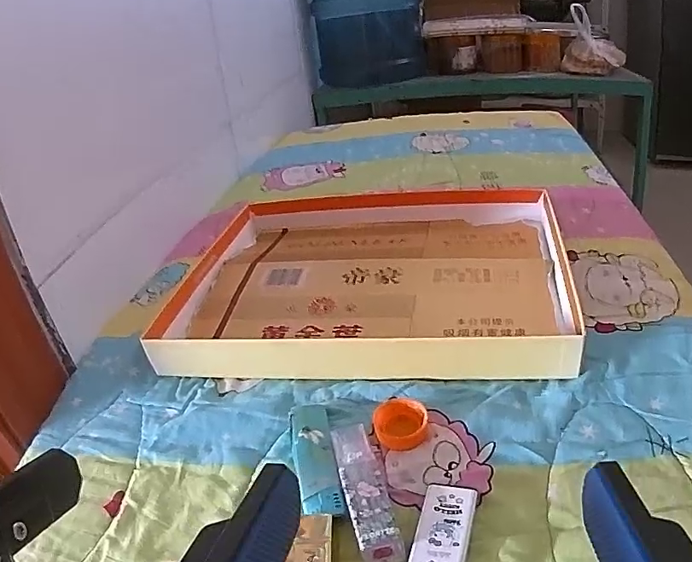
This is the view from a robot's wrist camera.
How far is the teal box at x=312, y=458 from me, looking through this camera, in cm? Roughly 27.1 centimetres from the viewpoint.
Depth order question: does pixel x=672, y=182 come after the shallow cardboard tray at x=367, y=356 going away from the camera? yes
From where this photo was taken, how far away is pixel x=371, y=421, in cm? That's 30.2 centimetres.
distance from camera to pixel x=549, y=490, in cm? Around 23.5 centimetres.
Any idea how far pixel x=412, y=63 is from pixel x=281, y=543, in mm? Somewhere around 1241 millimetres.
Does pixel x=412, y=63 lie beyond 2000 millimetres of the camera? no
